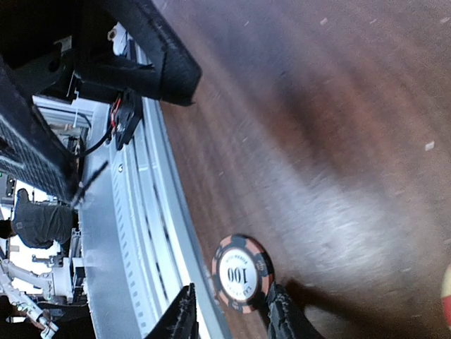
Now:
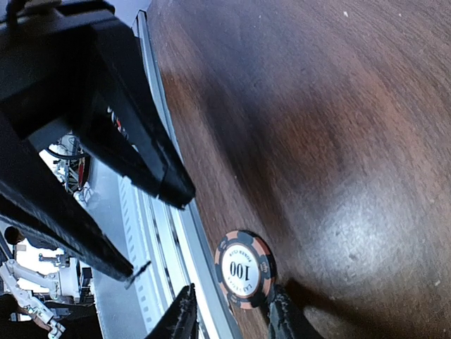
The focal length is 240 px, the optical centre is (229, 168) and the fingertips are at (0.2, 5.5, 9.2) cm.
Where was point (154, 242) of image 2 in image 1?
[146, 238]
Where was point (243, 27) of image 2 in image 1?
[231, 33]
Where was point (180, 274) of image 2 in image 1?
[171, 268]
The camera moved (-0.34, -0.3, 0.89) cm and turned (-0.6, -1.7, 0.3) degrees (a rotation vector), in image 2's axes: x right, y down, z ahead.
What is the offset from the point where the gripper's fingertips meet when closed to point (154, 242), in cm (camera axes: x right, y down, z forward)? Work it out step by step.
Match in image 1: (146, 238)
Lens distortion: small
Without the rotation = (146, 238) rotated by (0.6, 1.7, -0.3) degrees = (154, 235)
Parallax in y = 235 − 242 = -7 px, too small to triangulate
Estimated depth ≈ 19.1 cm
Right of the camera ≈ -6.3 cm
Down from the camera ≈ 6.3 cm
Offset = (right, down, depth) − fingertips = (-6.3, 6.3, 19.1) − (0.2, 5.5, 9.2) = (-6.5, 0.8, 9.9) cm
Would closing now pinch that exact spot? no
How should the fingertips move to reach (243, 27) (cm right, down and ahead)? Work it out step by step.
Match in image 1: (231, 33)
Lens distortion: too large to triangulate
Estimated depth ≈ 12.8 cm
Right of the camera ≈ 0.9 cm
Down from the camera ≈ -8.5 cm
Offset = (right, down, depth) − fingertips = (0.9, -8.5, 12.8) − (0.2, 5.5, 9.2) = (0.7, -14.0, 3.6) cm
Would closing now pinch that exact spot? no
